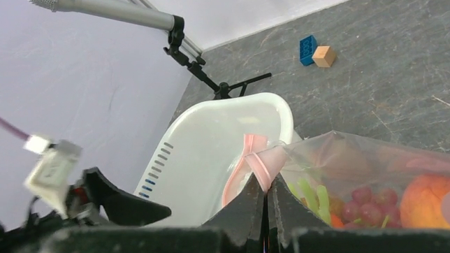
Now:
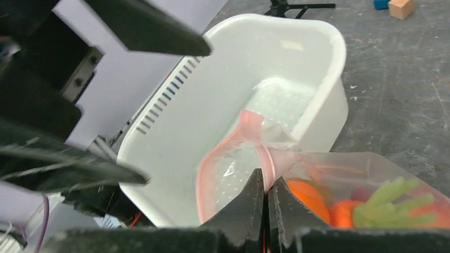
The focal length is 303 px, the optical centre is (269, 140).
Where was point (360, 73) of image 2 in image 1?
[308, 123]
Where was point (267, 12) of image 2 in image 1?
[214, 97]
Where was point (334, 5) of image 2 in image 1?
[270, 74]
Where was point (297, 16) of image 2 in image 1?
[240, 93]
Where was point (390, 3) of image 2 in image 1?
[313, 57]
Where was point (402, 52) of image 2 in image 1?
[337, 93]
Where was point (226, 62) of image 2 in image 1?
[184, 154]
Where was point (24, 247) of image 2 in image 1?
out of view
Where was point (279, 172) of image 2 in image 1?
moved
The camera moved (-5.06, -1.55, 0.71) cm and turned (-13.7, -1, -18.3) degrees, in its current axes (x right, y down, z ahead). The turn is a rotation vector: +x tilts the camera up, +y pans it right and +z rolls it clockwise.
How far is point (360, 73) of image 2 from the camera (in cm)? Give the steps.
In image 1: (308, 123)
Lens distortion: small
Without the rotation = (308, 123) rotated by (13.7, 1, 18.3) degrees = (330, 64)
Disparity in x = 330 - 360 = -30 px
Pixels from centre = 330 - 269 = 61 px
Depth = (focal length * move right - pixels from centre * move ahead) / disparity = (303 * (-5.06) - 61 * 0.71) / (-30) = (-1533.18 - 43.31) / (-30) = -1576.49 / (-30) = 52.5 cm
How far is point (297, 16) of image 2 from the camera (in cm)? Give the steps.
In image 1: (240, 93)
Lens distortion: small
Without the rotation = (240, 93) rotated by (13.7, 1, 18.3) degrees = (273, 9)
Disparity in x = 273 - 297 = -24 px
Pixels from centre = 273 - 269 = 4 px
Depth = (focal length * move right - pixels from centre * move ahead) / disparity = (303 * (-5.06) - 4 * 0.71) / (-24) = (-1533.18 - 2.84) / (-24) = -1536.02 / (-24) = 64.0 cm
